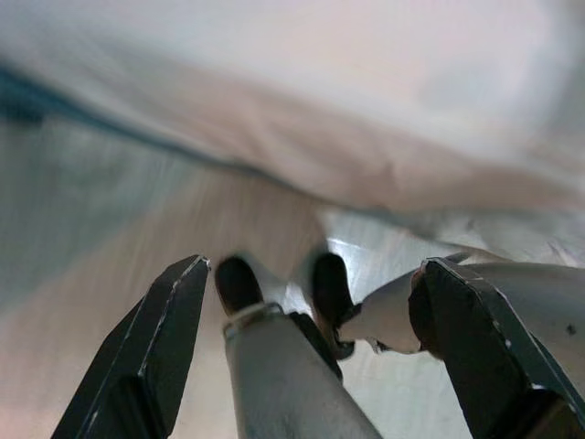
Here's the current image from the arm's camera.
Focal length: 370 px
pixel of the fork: not in this picture
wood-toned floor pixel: [120, 265]
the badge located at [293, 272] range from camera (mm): can't see any badge
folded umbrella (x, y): no folded umbrella in view
